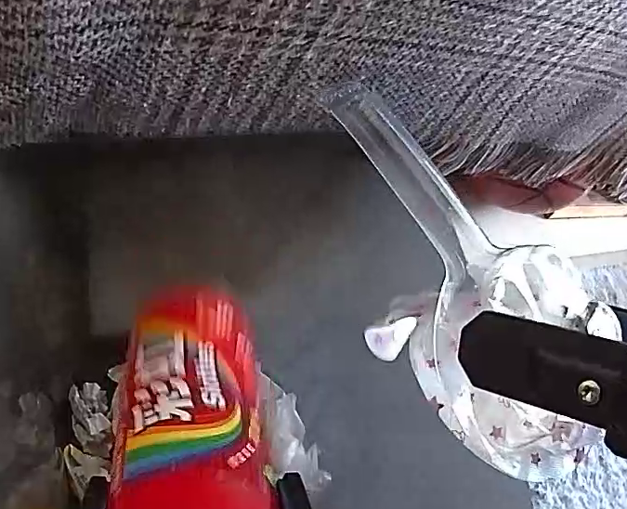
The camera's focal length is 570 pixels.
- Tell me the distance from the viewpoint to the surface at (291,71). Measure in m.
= 0.195
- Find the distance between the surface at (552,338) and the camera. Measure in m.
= 0.117
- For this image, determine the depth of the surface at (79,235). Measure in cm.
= 18.6
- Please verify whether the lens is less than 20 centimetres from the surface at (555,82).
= no
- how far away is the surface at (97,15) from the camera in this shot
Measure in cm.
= 14.1
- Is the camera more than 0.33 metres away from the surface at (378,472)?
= no
